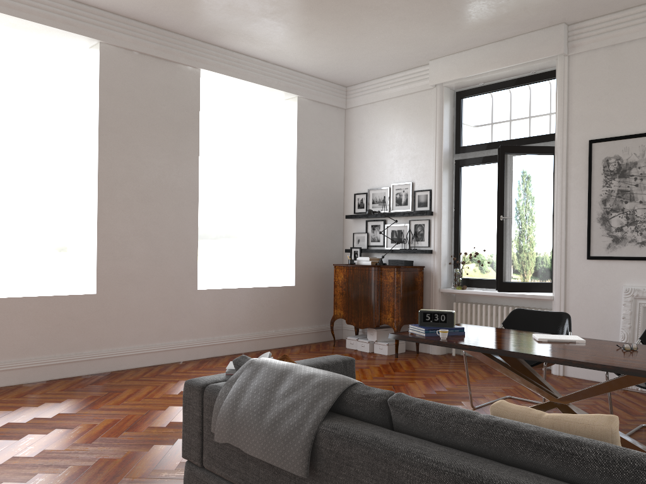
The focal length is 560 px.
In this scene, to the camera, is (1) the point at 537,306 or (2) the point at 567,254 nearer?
(2) the point at 567,254

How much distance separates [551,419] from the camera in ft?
6.60

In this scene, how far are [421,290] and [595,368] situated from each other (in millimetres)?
4442

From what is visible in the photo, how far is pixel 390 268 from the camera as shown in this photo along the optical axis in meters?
7.38

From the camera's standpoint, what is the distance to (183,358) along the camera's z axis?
6.90m

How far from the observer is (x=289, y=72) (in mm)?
8003

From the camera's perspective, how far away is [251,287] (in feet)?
25.1

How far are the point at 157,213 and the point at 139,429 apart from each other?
120 inches

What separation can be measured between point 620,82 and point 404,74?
2.95 metres

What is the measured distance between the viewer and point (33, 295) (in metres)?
5.85

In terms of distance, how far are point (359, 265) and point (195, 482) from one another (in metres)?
4.93

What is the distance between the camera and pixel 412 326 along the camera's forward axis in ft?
14.3

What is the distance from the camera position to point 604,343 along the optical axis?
399 cm

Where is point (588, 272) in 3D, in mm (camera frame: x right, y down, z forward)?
(2943, 204, 6205)

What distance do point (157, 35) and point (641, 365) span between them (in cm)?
599

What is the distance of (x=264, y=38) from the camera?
6888mm

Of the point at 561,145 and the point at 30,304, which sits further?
the point at 561,145

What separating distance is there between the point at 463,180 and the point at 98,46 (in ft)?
15.9

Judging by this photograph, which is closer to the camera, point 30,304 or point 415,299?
point 30,304

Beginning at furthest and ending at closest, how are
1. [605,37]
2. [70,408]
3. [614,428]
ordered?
[605,37]
[70,408]
[614,428]

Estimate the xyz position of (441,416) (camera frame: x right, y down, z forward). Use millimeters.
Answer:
(454, 620, 2137)

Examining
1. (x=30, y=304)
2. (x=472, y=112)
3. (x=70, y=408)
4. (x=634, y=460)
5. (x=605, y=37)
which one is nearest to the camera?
(x=634, y=460)

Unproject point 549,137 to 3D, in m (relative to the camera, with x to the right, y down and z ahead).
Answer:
(2.75, -1.42, 6.79)
